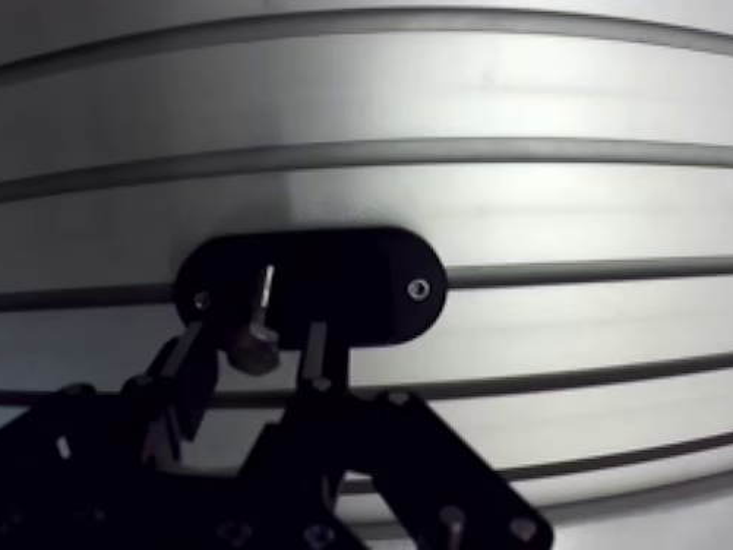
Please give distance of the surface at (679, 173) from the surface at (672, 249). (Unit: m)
The estimated distance from the surface at (672, 249) to the surface at (679, 173) is 0.033 meters.
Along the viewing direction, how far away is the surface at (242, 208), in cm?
The surface at (242, 208) has a depth from the camera of 20.8 centimeters.
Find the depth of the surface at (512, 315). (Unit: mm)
From where the picture was taken, the surface at (512, 315) is about 225 millimeters away.
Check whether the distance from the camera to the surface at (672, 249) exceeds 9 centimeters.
Yep.
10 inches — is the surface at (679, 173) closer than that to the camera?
Yep.
